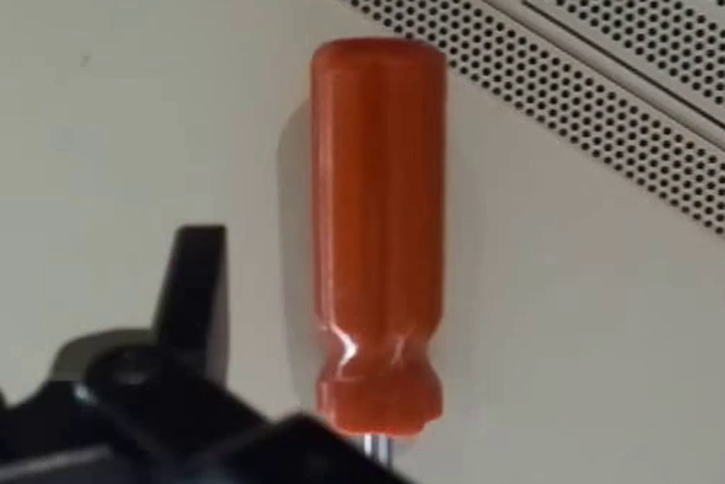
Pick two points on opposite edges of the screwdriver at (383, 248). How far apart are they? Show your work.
Actual span ≈ 2.9 cm
Opposite edges: (311, 248), (445, 248)
Span in pixels = 445 - 311 = 134 px
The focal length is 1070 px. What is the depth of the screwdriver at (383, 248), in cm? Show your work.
Distance from the camera = focal length · actual span / span in pixels = 1070 · 2.9 / 134 = 23.2 cm
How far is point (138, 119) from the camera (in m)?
0.249
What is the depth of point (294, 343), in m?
0.251
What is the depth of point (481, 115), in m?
0.239
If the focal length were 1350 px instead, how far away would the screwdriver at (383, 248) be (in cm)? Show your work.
Distance from the camera = focal length · actual span / span in pixels = 1350 · 2.9 / 134 = 29.2 cm
